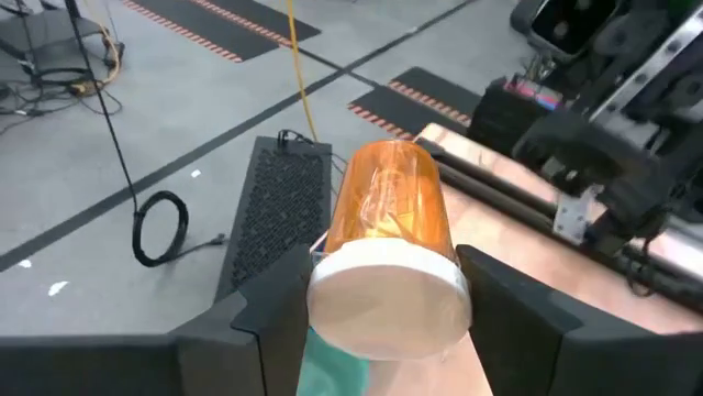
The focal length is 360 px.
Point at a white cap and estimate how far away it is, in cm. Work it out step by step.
Pixel: (389, 303)
Endpoints: (308, 298), (469, 298)
Apparent span = 469 − 308 = 161 px
True span ≈ 4.0 cm
Depth = focal length × true span ÷ apparent span = 360 × 4.0 ÷ 161 = 8.9 cm
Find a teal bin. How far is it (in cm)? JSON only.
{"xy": [333, 372], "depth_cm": 39.7}
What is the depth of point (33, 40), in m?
2.016
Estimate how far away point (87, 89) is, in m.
1.983
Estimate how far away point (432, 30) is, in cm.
359.7
